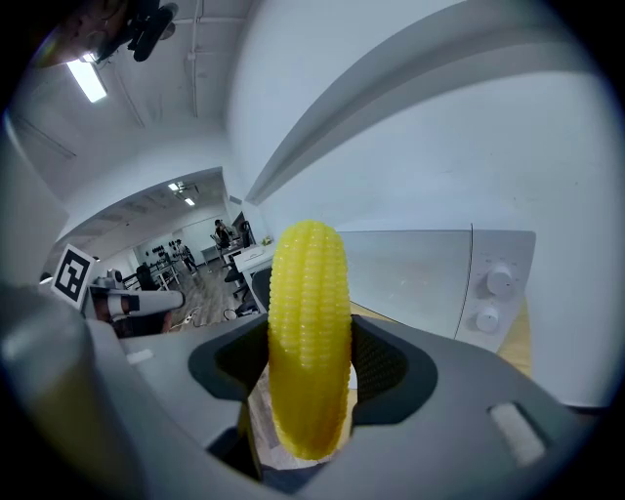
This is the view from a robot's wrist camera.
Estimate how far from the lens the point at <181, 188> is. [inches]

140.0 inches

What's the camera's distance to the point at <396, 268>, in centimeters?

27.8 centimeters

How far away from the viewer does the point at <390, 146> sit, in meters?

0.453 meters

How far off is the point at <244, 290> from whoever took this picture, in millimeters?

2469 millimeters

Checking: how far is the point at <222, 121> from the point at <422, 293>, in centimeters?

319.7 centimeters

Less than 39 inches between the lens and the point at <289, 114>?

yes

